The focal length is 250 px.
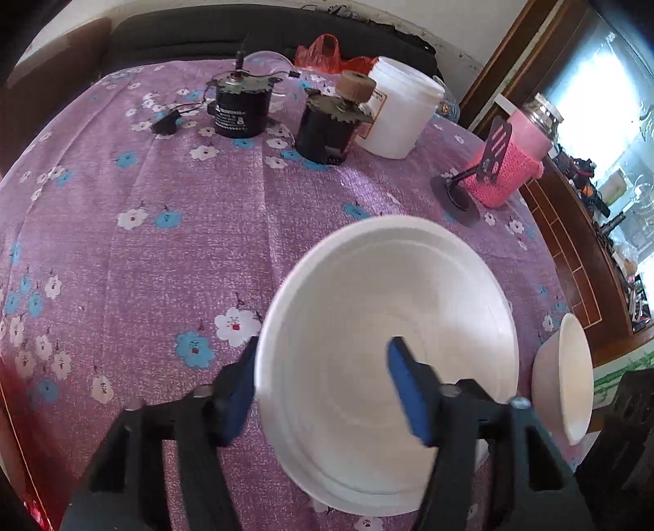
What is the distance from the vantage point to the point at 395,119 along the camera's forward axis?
0.215 m

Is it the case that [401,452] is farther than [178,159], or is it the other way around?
[178,159]

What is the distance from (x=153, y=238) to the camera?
142mm

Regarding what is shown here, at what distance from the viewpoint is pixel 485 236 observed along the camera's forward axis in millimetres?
260

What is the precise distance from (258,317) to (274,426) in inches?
2.83

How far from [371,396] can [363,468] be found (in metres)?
0.046

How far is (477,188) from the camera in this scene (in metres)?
0.284

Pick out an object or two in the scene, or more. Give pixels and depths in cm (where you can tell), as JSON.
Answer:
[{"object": "purple flowered tablecloth", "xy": [164, 245], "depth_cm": 14.3}, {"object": "white tub", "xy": [403, 108], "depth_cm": 20.3}, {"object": "white bowl", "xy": [566, 380]}, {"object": "wooden cabinet", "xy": [572, 229]}, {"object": "black phone stand", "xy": [460, 198], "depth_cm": 27.7}, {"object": "pink knitted jar", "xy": [515, 159], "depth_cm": 21.8}]

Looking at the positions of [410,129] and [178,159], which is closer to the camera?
[178,159]

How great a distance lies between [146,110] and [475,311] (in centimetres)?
39.9

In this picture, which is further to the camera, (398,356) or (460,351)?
(460,351)

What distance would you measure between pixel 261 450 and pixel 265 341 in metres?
0.075

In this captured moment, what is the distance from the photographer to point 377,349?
14.4 centimetres

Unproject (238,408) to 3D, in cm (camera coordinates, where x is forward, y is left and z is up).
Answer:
(7.5, 3.1, -4.6)

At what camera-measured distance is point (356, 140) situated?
253 mm

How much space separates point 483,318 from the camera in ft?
0.435

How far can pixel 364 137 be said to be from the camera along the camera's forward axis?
0.803ft

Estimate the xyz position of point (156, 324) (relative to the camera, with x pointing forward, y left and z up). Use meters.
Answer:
(0.121, 0.100, -0.029)
